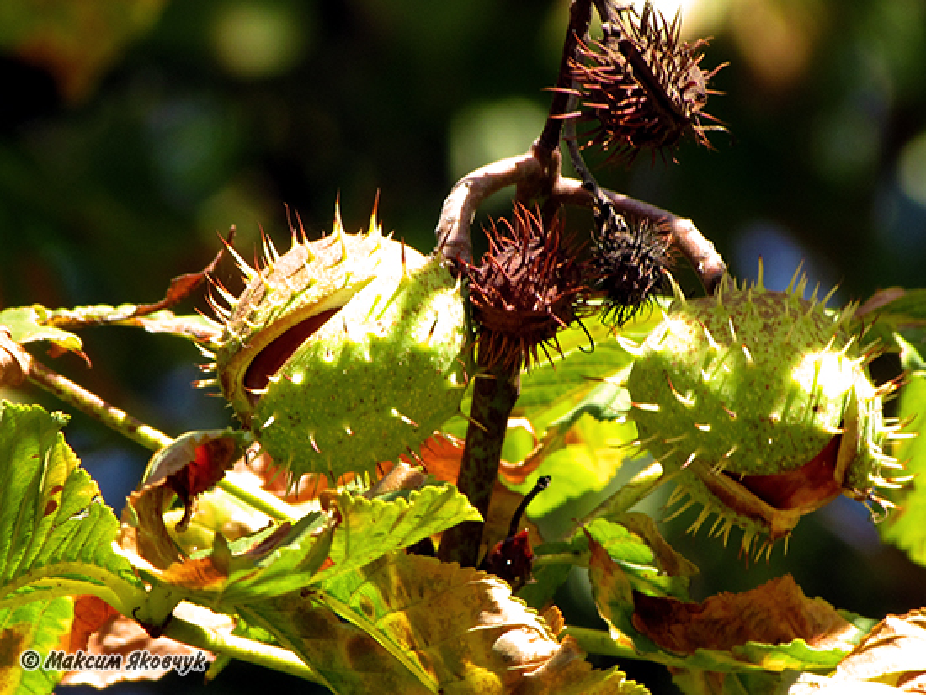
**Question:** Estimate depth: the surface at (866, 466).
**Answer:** approx. 11.9 inches

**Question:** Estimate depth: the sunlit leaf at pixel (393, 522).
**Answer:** approx. 10.8 inches

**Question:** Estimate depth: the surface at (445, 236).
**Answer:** approx. 11.9 inches

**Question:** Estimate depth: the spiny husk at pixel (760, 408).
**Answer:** approx. 11.6 inches

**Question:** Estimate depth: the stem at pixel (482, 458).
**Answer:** approx. 12.5 inches

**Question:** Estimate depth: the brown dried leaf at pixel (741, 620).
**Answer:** approx. 13.0 inches

